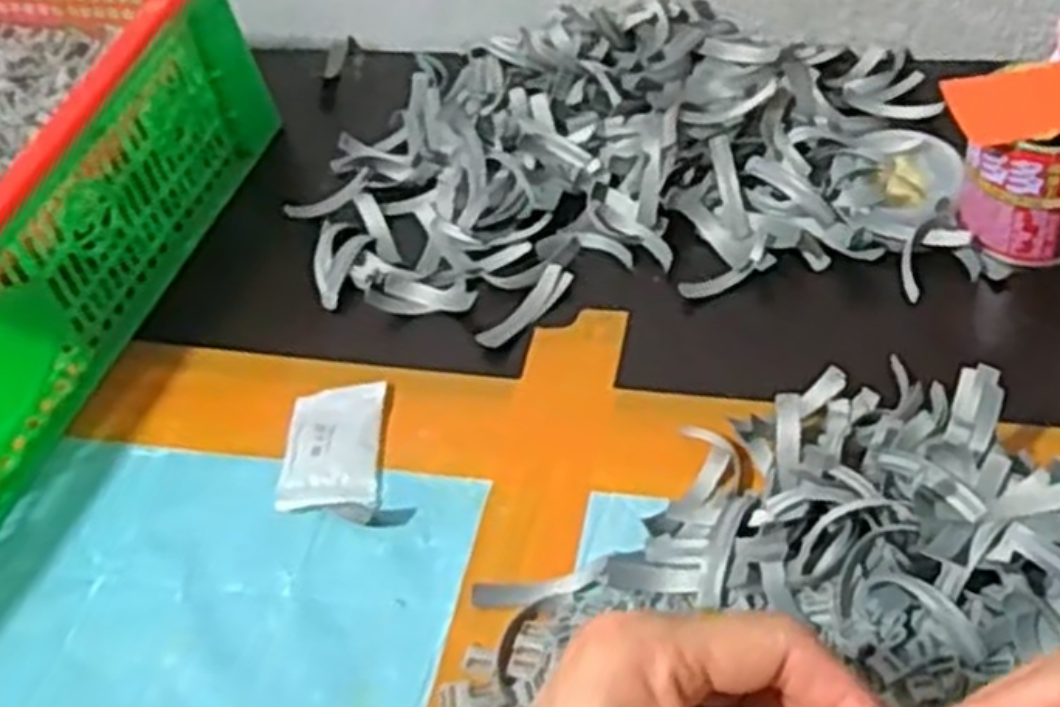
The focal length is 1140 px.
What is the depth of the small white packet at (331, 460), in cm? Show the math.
Edges: (359, 383), (359, 522)
Real size: about 5.9 cm
Size in pixels = 522 - 383 = 139 px
Distance = focal length * real size / size in pixels = 1140 * 5.9 / 139 = 48.4 cm
